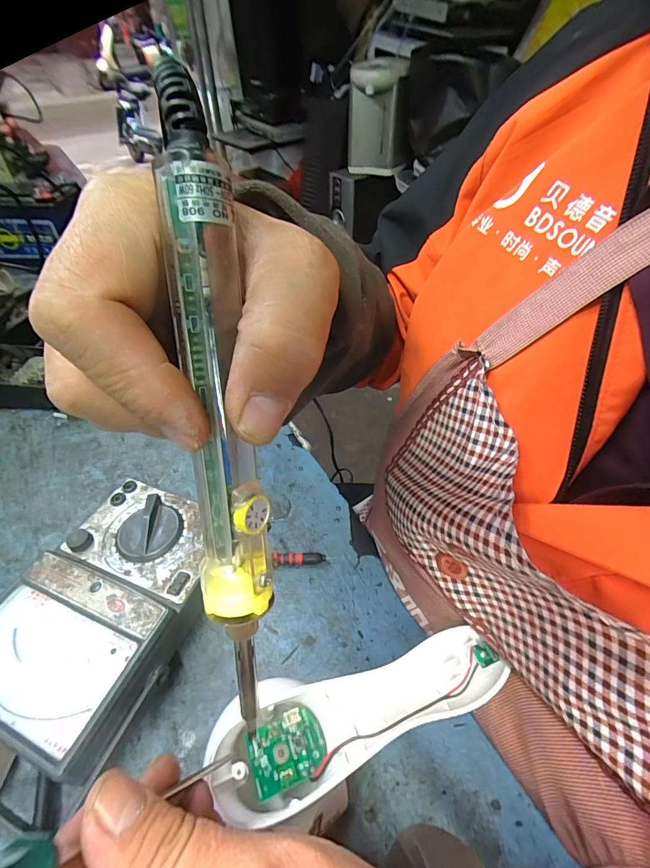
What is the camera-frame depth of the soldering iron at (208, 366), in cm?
12.7
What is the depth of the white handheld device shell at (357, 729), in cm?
20.9
